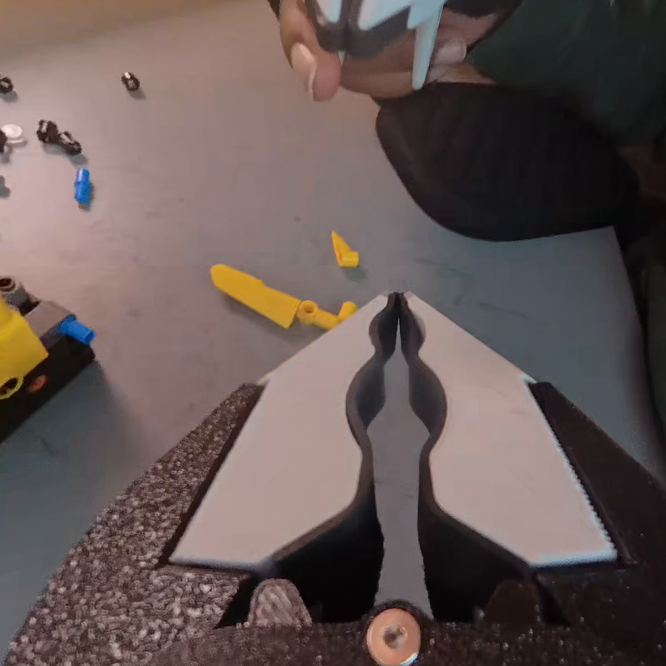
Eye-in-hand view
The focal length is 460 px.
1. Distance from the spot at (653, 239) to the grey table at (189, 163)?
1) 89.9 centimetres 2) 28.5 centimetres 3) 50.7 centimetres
2
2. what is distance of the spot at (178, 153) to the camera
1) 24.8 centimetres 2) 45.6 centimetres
1
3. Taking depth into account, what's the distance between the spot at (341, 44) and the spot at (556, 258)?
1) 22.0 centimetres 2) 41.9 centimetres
1
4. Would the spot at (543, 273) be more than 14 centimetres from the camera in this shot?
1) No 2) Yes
2
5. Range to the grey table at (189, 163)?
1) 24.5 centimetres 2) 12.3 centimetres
1
